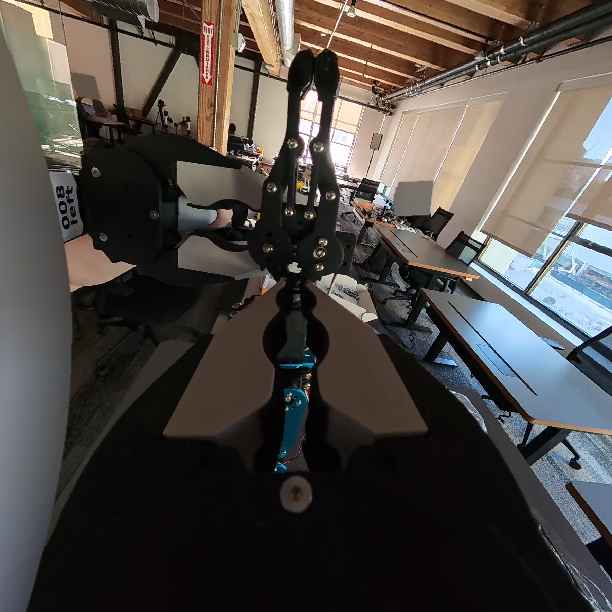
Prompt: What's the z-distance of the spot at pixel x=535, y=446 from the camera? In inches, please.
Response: 60.2 inches

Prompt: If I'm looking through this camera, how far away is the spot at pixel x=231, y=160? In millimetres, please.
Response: 163 millimetres

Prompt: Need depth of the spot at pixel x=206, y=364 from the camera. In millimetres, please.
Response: 82 millimetres

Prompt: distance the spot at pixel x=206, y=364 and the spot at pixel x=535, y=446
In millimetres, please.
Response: 2071 millimetres

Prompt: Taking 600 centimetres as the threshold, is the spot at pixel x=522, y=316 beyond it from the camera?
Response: Nope

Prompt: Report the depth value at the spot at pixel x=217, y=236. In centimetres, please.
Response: 18.9 centimetres

